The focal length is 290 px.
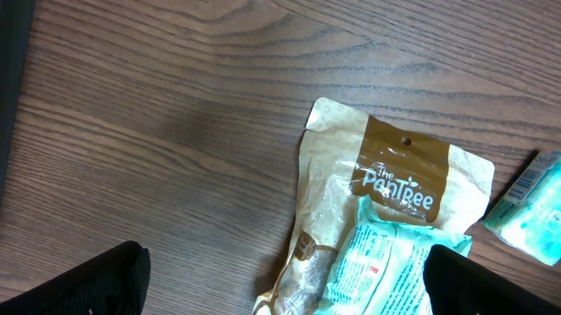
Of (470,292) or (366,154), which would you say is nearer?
(470,292)

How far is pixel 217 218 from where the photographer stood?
24.5cm

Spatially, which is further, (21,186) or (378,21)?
(21,186)

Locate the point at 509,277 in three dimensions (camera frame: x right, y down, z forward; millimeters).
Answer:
(204, 107, 252)

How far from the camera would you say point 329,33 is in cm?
21.3

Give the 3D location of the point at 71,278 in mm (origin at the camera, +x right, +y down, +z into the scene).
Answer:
(-50, 29, 67)

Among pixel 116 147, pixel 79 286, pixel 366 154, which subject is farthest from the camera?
pixel 116 147

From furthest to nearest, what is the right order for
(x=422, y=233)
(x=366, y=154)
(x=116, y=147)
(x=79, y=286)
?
(x=116, y=147) → (x=366, y=154) → (x=422, y=233) → (x=79, y=286)

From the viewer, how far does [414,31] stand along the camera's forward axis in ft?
0.70

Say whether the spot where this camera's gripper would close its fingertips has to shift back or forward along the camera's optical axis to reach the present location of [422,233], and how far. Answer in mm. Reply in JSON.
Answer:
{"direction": "forward", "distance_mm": 91}

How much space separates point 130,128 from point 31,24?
0.340ft

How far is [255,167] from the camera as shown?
0.23 metres

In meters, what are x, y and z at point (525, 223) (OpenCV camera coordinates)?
(0.183, 0.049, 0.212)

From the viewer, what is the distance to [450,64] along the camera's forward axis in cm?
21.6

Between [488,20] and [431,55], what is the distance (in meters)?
0.05

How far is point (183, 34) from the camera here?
215mm

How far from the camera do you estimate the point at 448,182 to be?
21.3 cm

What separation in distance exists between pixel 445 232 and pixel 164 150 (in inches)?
8.57

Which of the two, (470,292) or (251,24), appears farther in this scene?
(251,24)

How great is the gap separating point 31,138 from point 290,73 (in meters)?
0.22

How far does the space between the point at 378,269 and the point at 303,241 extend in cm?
5.5

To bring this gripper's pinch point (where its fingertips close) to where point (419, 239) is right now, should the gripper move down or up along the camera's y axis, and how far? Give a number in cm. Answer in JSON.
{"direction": "down", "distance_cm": 1.9}

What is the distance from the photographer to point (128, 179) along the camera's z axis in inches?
9.42

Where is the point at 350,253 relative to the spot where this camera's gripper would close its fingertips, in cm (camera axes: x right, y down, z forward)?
(4.8, 3.2, 10.1)

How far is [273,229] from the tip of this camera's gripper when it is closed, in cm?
15.4

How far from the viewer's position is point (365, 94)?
0.22 m

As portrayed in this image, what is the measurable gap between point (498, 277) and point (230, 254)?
21.4 cm
